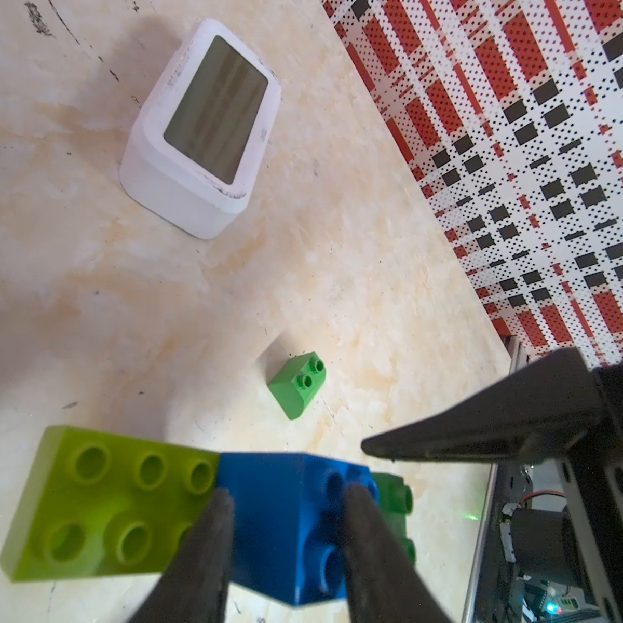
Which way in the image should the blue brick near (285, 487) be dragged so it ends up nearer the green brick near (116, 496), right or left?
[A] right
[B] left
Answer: B
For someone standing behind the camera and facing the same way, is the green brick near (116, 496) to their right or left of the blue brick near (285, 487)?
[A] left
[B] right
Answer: A
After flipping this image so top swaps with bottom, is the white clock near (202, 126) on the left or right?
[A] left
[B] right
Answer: A
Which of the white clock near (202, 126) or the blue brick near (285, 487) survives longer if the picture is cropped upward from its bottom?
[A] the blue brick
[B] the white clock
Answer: B
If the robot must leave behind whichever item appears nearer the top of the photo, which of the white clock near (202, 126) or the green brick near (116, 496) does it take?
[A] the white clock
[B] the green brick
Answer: B
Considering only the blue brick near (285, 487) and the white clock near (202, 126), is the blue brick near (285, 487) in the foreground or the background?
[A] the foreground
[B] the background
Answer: A
